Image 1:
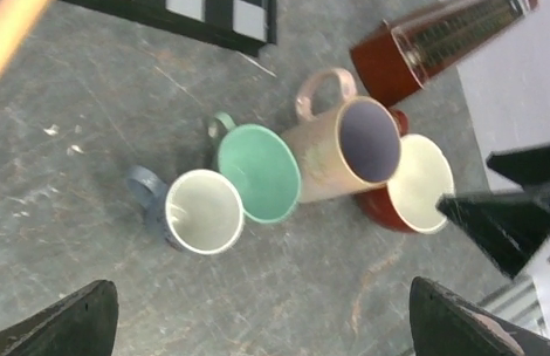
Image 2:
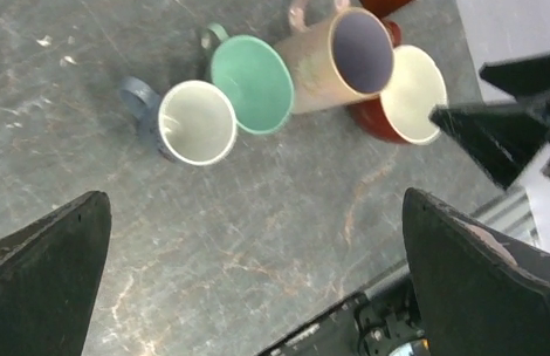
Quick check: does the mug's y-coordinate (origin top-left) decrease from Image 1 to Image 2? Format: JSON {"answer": "yes"}
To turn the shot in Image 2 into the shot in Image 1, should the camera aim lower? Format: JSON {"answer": "no"}
